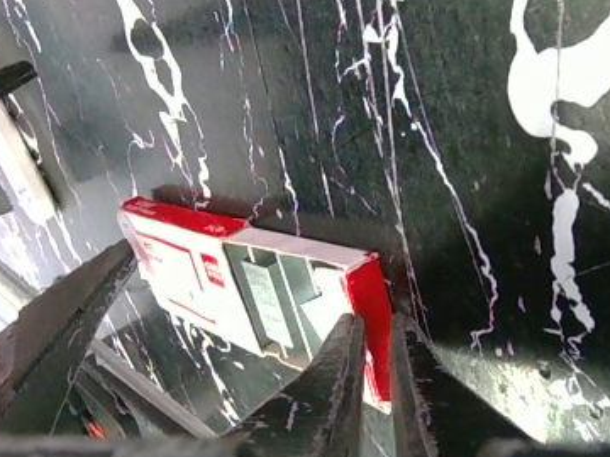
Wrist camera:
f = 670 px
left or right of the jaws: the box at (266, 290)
Left.
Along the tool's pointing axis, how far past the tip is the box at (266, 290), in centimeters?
2.2 centimeters.
